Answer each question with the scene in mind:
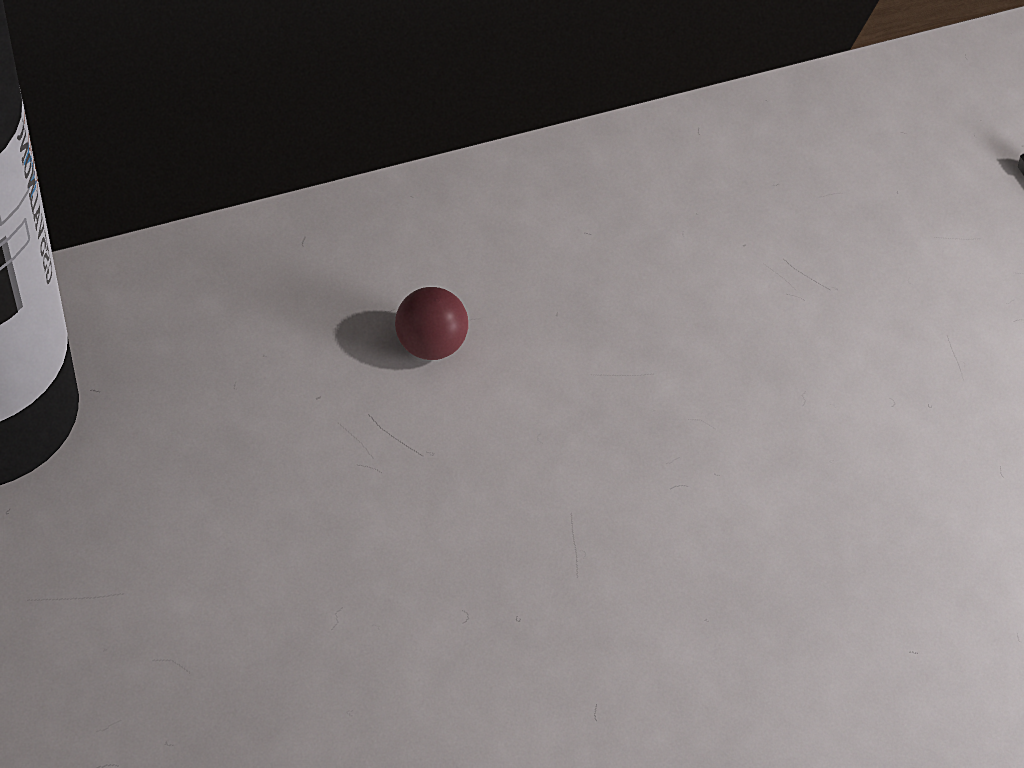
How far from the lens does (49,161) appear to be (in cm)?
79.4

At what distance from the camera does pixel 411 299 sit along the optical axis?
444mm

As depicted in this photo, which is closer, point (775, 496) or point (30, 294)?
point (30, 294)

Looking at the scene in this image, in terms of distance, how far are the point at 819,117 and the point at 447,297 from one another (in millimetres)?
317

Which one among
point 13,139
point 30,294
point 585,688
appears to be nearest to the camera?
point 13,139

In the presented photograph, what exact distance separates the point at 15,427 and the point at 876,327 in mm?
409

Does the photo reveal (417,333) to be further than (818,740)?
Yes

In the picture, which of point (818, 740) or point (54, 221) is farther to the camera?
point (54, 221)

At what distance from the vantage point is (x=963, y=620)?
44.8 cm

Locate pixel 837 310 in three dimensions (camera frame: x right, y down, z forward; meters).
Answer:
(0.171, -0.039, 0.542)

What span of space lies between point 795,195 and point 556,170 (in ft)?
0.466

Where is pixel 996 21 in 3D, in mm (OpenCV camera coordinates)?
(355, -266, 756)

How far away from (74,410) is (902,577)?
0.354 m

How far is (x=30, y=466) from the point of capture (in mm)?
387

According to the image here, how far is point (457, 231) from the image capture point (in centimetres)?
51.2

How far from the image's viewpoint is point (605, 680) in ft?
1.295

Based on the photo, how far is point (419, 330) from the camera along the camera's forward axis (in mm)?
439

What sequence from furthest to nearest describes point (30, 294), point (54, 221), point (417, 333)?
1. point (54, 221)
2. point (417, 333)
3. point (30, 294)

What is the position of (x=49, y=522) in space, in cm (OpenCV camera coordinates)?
(-17.1, 5.1, 38.1)

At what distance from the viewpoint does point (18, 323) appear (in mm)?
330

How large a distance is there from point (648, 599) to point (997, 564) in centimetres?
17.3

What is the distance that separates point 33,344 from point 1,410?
2.8 cm

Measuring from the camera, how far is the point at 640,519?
0.440 m
